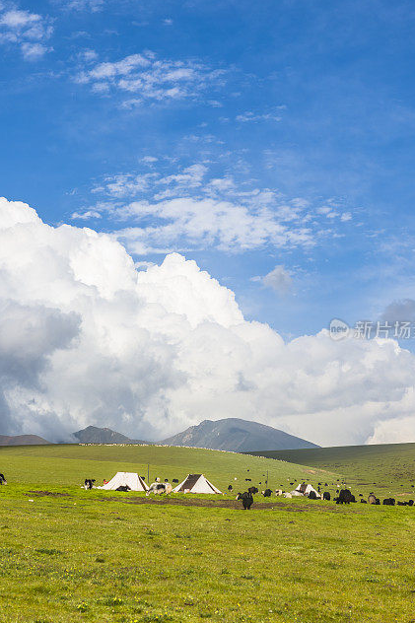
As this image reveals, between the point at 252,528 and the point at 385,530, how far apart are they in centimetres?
1445

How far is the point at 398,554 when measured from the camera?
3630cm

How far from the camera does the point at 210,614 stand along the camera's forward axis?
63.7ft

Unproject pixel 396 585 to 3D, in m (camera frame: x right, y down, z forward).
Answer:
(9.63, 13.99, 26.05)

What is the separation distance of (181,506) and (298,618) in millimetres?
54920

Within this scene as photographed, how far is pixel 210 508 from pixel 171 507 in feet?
18.2

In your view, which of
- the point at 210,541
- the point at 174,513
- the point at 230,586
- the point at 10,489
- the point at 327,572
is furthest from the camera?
the point at 10,489

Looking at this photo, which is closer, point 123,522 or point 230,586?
point 230,586

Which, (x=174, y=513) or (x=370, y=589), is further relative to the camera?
(x=174, y=513)

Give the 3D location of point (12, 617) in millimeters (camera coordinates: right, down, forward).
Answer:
(-6397, 10097, 17126)

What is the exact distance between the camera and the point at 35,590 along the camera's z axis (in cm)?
2076

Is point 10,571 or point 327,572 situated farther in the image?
point 327,572

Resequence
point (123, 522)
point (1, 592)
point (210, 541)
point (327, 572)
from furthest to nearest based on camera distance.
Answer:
point (123, 522)
point (210, 541)
point (327, 572)
point (1, 592)

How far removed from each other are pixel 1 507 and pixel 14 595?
36769 millimetres

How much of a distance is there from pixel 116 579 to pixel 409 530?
40154 mm

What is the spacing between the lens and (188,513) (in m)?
64.0

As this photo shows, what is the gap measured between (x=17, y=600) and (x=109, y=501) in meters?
59.9

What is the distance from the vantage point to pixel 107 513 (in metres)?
56.6

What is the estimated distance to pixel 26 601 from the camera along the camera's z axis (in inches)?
759

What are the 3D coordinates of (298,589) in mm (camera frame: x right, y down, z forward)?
(4273, 13171, 24215)

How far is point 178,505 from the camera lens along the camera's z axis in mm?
74234

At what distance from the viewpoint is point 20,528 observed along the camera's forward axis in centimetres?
3738

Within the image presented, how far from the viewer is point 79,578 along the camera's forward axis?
76.7 feet
